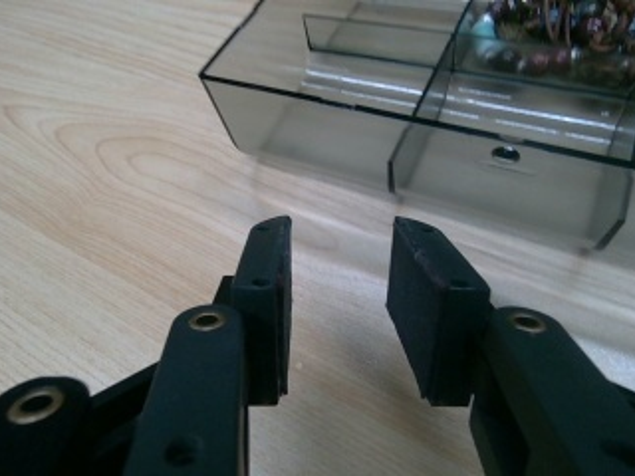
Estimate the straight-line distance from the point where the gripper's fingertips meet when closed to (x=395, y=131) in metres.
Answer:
0.04

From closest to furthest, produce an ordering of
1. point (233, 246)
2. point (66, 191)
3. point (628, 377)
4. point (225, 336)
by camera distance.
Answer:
point (225, 336) → point (628, 377) → point (233, 246) → point (66, 191)

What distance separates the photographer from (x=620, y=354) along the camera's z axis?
11.5cm

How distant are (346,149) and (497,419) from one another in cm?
9.0

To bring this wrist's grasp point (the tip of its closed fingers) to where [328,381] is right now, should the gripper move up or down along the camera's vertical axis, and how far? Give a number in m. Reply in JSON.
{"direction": "down", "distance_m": 0.035}

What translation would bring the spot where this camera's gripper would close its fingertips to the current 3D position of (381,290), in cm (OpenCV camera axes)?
(1.4, 1.0, 2.2)

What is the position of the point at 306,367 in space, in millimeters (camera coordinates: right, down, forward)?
(-3, 38, 126)

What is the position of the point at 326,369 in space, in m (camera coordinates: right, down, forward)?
(0.002, 0.038, 0.125)

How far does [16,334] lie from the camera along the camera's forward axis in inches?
5.84

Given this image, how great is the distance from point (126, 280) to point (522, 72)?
165mm

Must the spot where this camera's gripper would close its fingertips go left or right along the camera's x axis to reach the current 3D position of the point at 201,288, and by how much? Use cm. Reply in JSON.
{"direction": "left", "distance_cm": 4.5}

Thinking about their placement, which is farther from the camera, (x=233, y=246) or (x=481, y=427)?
(x=233, y=246)

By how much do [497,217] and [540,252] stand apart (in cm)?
1.7

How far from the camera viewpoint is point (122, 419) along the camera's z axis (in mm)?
63

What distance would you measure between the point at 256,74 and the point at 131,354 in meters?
0.10

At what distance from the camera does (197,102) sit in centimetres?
19.6

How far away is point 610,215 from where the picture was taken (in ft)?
0.37

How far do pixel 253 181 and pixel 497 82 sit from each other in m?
0.10

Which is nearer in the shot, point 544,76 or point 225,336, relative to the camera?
point 225,336

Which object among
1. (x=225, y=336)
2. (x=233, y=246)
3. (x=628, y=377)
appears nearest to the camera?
(x=225, y=336)

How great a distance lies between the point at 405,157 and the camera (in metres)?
0.12

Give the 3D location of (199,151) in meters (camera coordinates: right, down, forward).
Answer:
(-0.050, -0.036, 0.179)

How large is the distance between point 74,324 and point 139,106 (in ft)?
0.35

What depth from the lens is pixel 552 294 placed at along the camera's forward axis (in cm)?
12.5

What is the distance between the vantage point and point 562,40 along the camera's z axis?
0.16 m

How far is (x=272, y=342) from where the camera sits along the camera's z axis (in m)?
0.07

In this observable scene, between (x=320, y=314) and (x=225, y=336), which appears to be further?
(x=320, y=314)
